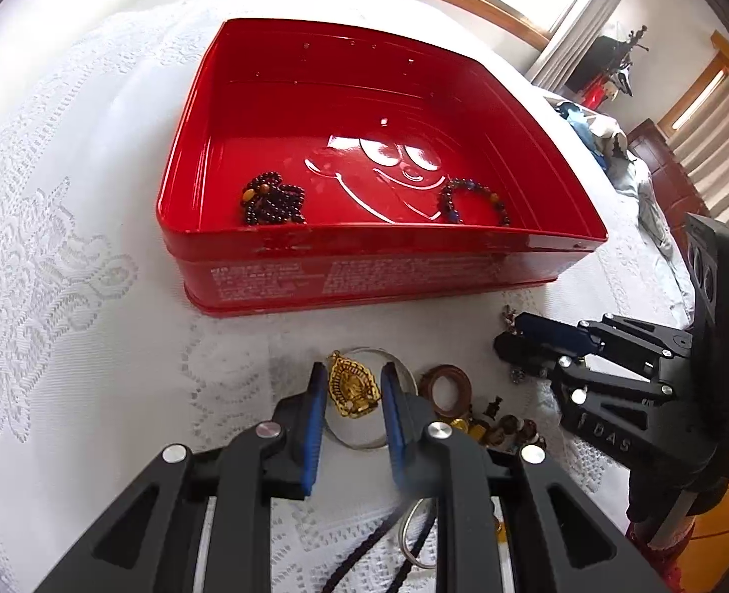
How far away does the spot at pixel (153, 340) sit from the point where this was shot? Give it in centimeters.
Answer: 12.1cm.
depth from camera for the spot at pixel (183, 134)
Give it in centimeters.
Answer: 9.6cm.
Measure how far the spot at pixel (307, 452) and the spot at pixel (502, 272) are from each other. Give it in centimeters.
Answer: 14.0cm.
